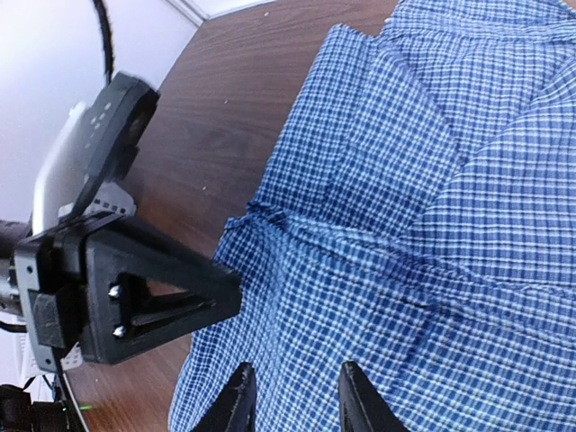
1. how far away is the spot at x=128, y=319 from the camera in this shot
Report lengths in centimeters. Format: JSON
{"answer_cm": 12.9}
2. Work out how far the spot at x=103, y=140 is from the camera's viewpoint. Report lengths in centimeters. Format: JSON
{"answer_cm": 11.8}
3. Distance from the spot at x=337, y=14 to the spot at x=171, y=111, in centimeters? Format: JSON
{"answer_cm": 27.1}
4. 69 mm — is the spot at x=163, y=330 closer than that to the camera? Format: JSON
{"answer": false}
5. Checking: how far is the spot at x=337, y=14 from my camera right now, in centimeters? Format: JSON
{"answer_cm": 28.3}
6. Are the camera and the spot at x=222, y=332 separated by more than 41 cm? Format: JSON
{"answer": false}
